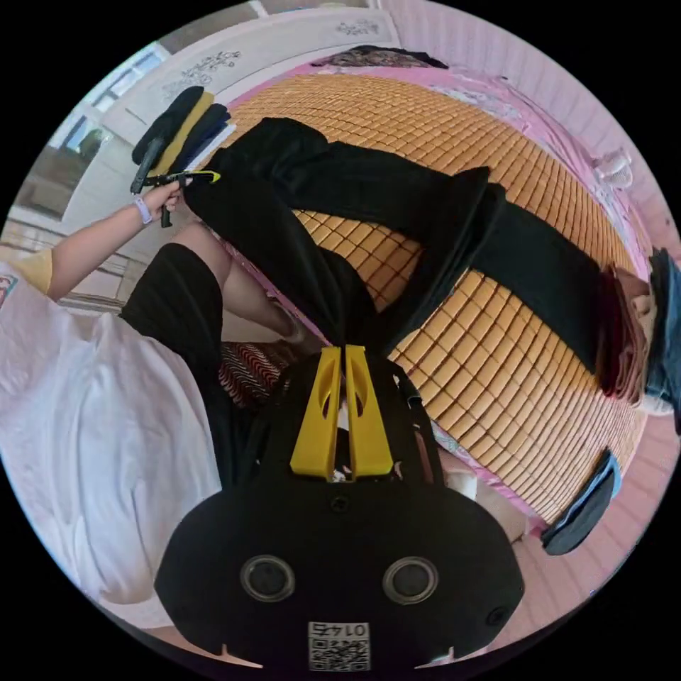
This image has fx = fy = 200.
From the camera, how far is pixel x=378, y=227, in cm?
24.7 cm
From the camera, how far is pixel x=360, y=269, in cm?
24.4 cm
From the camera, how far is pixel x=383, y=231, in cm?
24.6 cm
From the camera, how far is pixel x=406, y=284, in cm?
23.2 cm
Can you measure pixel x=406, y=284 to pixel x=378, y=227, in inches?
3.7 in
